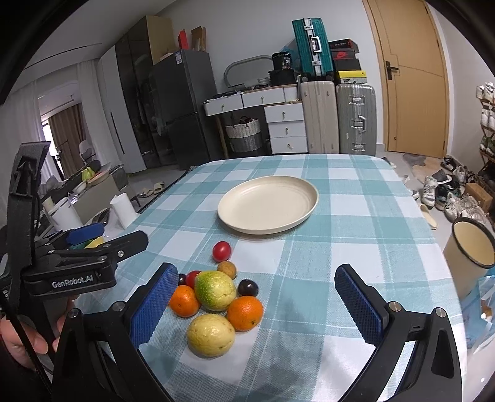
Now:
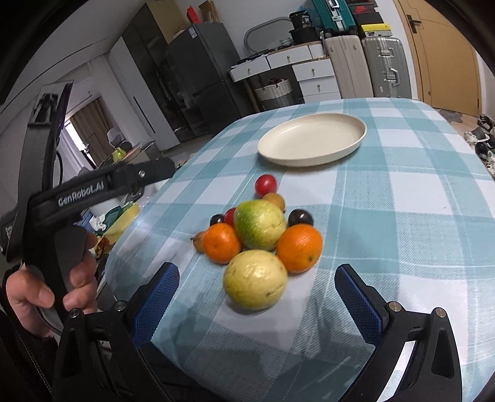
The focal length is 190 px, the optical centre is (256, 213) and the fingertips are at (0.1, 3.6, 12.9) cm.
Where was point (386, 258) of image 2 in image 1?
[315, 322]
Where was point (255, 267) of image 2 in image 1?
[211, 329]
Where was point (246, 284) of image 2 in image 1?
[205, 340]
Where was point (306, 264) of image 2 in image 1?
[249, 326]
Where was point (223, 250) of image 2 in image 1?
[185, 308]
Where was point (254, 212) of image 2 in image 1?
[211, 283]
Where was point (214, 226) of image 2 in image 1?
[179, 288]
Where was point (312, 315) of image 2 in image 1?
[255, 361]
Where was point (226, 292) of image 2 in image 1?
[189, 342]
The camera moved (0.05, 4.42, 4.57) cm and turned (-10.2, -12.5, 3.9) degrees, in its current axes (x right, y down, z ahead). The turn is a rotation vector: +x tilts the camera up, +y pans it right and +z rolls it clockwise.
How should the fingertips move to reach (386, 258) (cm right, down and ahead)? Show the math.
Same point in image 1: (315, 322)
Lens distortion: too large to triangulate
Depth ≈ 13.4 cm
Right of the camera ≈ 11.4 cm
Down from the camera ≈ 3.9 cm
From the fingertips = (right, down, depth) - fingertips = (11.4, 3.9, 13.4) - (0.1, 3.6, 12.9) = (11.3, 0.3, 0.5) cm
Between the fingers? no
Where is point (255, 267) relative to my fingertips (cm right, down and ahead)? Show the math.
Same point in image 1: (211, 329)
Lens distortion: too large to triangulate
Depth ≈ 12.6 cm
Right of the camera = (x - centre x) · depth / focal length = (255 - 256) · 12.6 / 190 = -0.1 cm
Down from the camera = (y - centre y) · depth / focal length = (267 - 213) · 12.6 / 190 = 3.6 cm
From the fingertips = (right, down, depth) - fingertips = (-0.1, 3.6, 12.6) - (0.1, 3.6, 12.9) = (-0.2, 0.0, -0.3) cm
Between the fingers? yes
